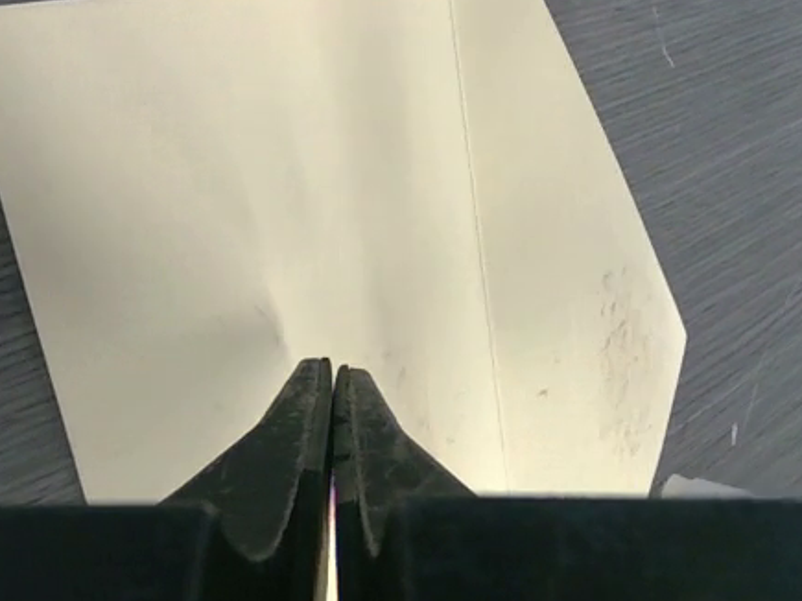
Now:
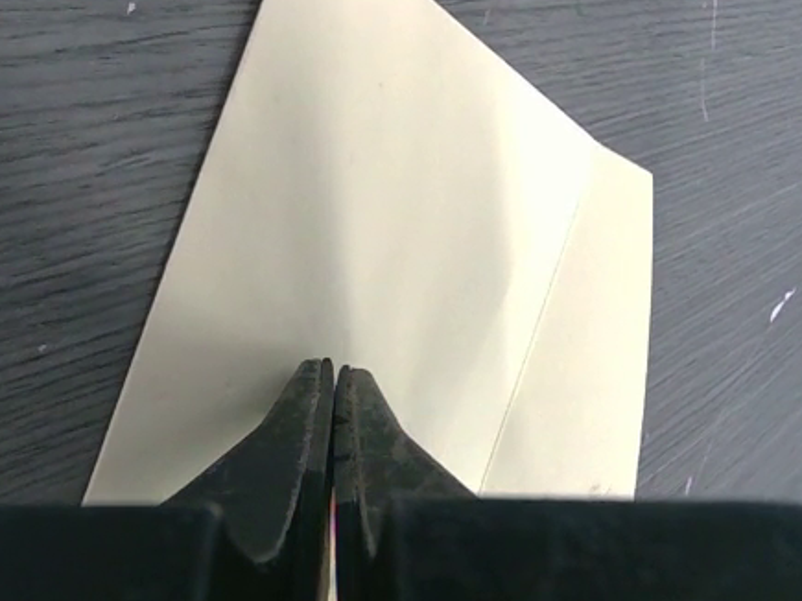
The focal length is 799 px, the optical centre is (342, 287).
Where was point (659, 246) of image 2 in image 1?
[639, 195]
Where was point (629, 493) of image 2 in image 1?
[657, 447]
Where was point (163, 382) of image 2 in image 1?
[114, 360]
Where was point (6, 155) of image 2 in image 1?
out of view
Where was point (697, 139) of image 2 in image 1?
[666, 85]
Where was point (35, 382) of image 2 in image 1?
out of view
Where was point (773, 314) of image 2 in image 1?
out of view
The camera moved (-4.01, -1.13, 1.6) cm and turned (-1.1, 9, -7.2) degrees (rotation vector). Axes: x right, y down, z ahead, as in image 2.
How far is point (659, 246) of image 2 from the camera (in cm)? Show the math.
Match in image 1: (639, 195)
Lens distortion: small
Without the rotation = (639, 195) rotated by (1.1, -9, 7.2) degrees = (513, 213)
Disparity in x = 513 - 659 = -146 px
Pixels from centre = 513 - 342 = 171 px
Depth = (focal length * move right - pixels from centre * move ahead) / disparity = (799 * (-4.01) - 171 * 1.6) / (-146) = (-3203.99 - 273.6) / (-146) = -3477.59 / (-146) = 23.8 cm
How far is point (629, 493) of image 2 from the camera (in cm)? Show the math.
Match in image 1: (657, 447)
Lens distortion: small
Without the rotation = (657, 447) rotated by (1.1, -9, 7.2) degrees = (499, 453)
Disparity in x = 499 - 629 = -130 px
Pixels from centre = 499 - 342 = 157 px
Depth = (focal length * move right - pixels from centre * move ahead) / disparity = (799 * (-4.01) - 157 * 1.6) / (-130) = (-3203.99 - 251.2) / (-130) = -3455.19 / (-130) = 26.6 cm
